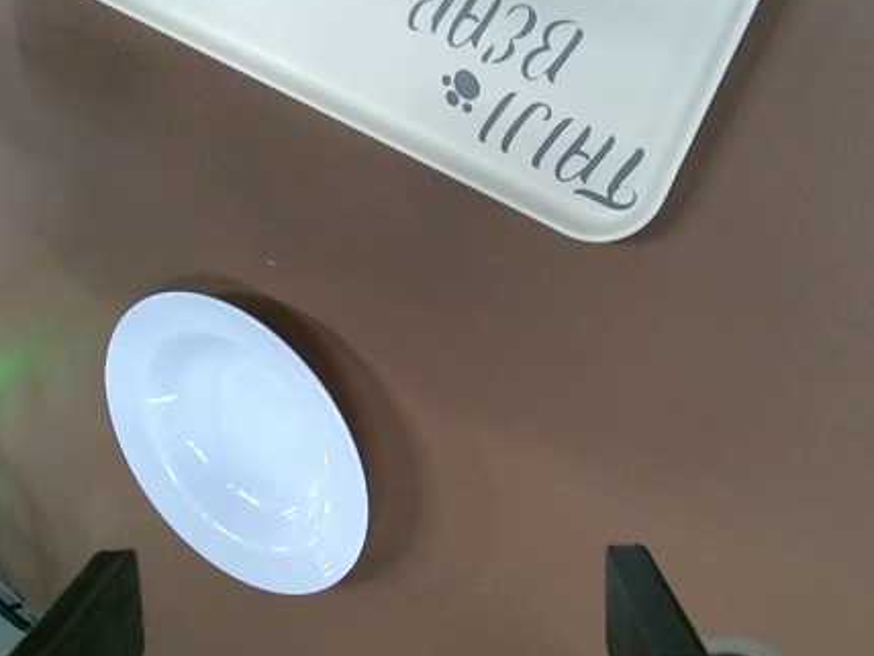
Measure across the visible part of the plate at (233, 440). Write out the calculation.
True span ≈ 21.7 cm
Opposite edges: (141, 300), (330, 584)
Span in pixels = sqrt((330 - 141)^2 + (584 - 300)^2) = 341 px
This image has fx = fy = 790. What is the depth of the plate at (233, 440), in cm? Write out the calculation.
Distance = focal length * true span / span in pixels = 790 * 21.7 / 341 = 50.3 cm
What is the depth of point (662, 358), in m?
0.372
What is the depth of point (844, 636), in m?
0.373
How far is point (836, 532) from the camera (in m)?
0.358
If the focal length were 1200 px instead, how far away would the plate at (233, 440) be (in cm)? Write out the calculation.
Distance = focal length * true span / span in pixels = 1200 * 21.7 / 341 = 76.4 cm
